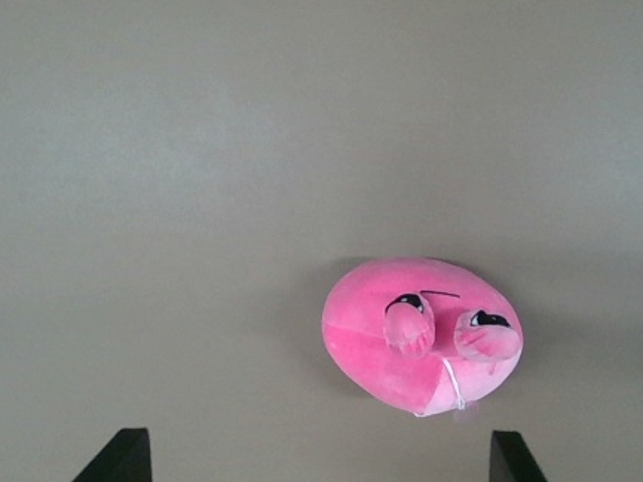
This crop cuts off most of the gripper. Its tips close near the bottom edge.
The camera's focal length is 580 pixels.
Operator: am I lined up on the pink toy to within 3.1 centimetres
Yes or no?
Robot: No
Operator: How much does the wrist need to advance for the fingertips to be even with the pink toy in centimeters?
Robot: Around 28.4 centimetres
